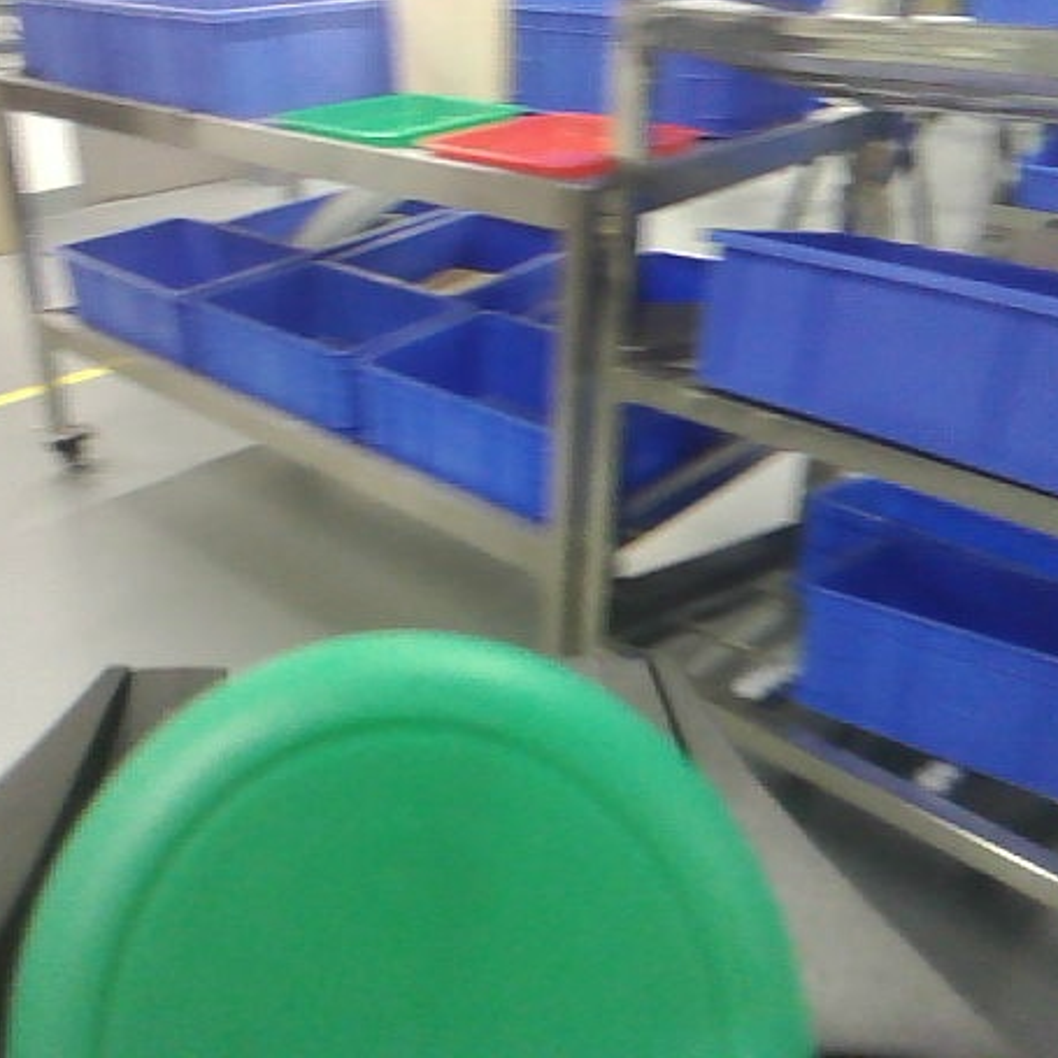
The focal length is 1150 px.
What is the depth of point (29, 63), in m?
2.207
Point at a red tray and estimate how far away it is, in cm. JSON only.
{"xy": [561, 145], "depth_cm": 144.3}
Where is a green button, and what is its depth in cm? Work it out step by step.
Pixel: (405, 875)
Opposite edges: (66, 844), (747, 844)
Apparent size = 747 - 66 = 681 px
True size ~ 4.2 cm
Depth = focal length * true size / apparent size = 1150 * 4.2 / 681 = 7.1 cm
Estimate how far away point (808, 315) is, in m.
1.165
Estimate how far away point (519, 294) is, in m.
2.108
